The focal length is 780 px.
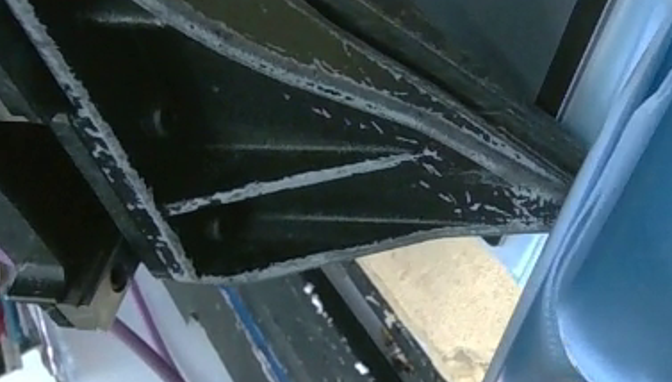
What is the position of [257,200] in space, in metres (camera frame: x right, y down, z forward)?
(-0.015, 0.002, 0.169)

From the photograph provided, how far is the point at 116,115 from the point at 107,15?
0.016 m

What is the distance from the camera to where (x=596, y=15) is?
146 millimetres

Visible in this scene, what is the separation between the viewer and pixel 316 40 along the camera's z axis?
13.2cm

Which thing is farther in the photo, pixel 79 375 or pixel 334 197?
pixel 79 375

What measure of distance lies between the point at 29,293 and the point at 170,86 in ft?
0.153

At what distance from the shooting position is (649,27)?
0.134 meters

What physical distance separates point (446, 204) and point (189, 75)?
54mm

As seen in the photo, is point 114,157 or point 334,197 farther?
point 334,197

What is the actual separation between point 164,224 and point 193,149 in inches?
0.60

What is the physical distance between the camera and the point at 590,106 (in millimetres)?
152

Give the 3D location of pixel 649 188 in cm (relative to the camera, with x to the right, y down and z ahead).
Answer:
(6.0, -0.1, 14.0)

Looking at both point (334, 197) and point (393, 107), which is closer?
point (393, 107)

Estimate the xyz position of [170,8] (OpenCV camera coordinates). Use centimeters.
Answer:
(-2.2, -2.6, 11.9)

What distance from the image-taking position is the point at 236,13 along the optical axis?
0.410 feet

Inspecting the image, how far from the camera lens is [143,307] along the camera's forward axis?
0.516 m

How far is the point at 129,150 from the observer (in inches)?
5.67

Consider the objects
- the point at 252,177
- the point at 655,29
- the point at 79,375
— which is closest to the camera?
the point at 655,29

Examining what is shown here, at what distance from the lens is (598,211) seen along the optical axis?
143 mm

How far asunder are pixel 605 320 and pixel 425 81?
2.48 inches

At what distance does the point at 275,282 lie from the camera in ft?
1.106

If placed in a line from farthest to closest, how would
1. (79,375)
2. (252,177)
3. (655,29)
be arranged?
1. (79,375)
2. (252,177)
3. (655,29)

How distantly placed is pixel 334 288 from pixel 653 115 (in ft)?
0.608
